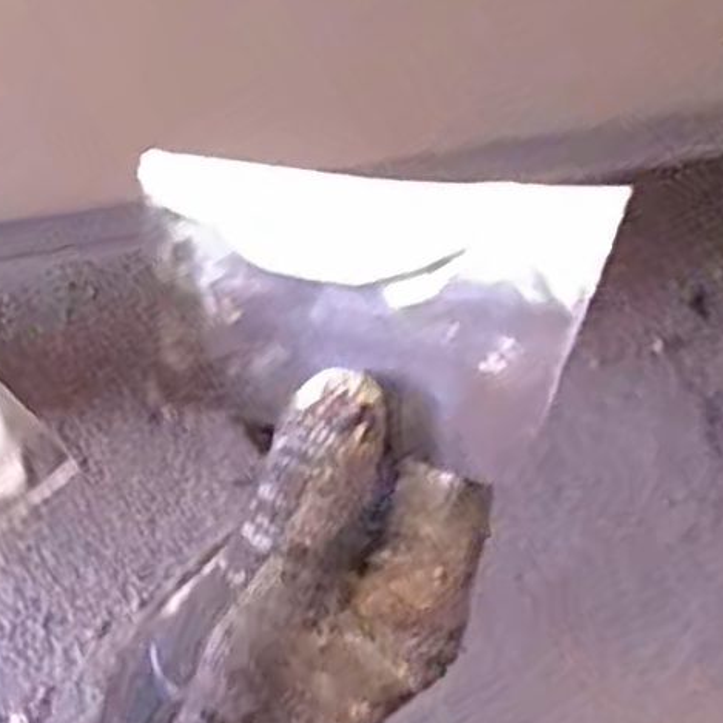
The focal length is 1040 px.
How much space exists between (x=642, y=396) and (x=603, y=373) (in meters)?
0.052

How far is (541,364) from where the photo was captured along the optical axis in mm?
236

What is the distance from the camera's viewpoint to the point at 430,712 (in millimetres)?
1224

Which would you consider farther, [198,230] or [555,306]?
[198,230]

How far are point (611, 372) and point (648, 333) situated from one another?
0.065 meters

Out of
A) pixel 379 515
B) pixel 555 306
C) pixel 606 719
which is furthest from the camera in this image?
pixel 606 719

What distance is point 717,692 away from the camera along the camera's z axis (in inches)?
47.47

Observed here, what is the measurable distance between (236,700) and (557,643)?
3.387ft

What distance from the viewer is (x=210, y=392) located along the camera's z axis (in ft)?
0.936

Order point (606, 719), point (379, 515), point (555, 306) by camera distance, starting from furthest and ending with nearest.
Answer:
point (606, 719), point (379, 515), point (555, 306)

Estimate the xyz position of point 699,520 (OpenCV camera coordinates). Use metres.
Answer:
(0.390, 0.181, 1.271)

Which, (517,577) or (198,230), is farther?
(517,577)

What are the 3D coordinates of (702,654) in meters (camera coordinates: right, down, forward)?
(0.373, 0.319, 1.220)

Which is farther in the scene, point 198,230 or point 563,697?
point 563,697

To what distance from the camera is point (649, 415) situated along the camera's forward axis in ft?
4.301

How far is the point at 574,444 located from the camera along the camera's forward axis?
1308 mm

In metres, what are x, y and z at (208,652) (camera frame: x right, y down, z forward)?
(-0.035, 0.065, 0.242)

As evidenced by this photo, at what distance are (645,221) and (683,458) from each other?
290mm

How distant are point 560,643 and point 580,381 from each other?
0.312 metres

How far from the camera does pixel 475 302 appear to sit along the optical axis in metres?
0.242

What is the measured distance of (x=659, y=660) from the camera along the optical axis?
1.211m

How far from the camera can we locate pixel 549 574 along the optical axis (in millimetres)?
1269

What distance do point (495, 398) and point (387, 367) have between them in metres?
0.028
